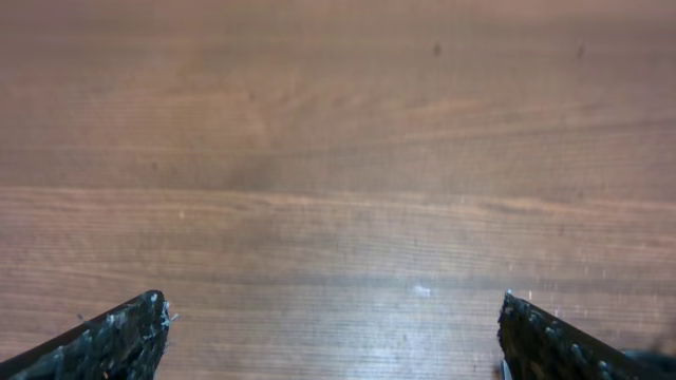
> I want to know how far the spot at pixel 59,269 is from the camera.
The spot at pixel 59,269 sits about 24.5 cm away.
> I want to know how far the spot at pixel 437,88 is from the camera.
The spot at pixel 437,88 sits about 37.0 cm away.
> I want to know how far the spot at pixel 580,343 is from the camera.
The spot at pixel 580,343 sits about 6.7 cm away.
> I want to know how far the spot at pixel 307,264 is from the camera.
The spot at pixel 307,264 sits about 25.4 cm away.
> I want to know how far the spot at pixel 404,311 is from the camera.
The spot at pixel 404,311 sits about 23.8 cm away.
> I want to know how far the spot at pixel 641,157 is from the camera.
The spot at pixel 641,157 sits about 32.6 cm away.
> depth of the spot at pixel 404,208
28.4 cm, roughly.
> how far between the spot at pixel 59,269 and the spot at pixel 580,343
~30.7 cm
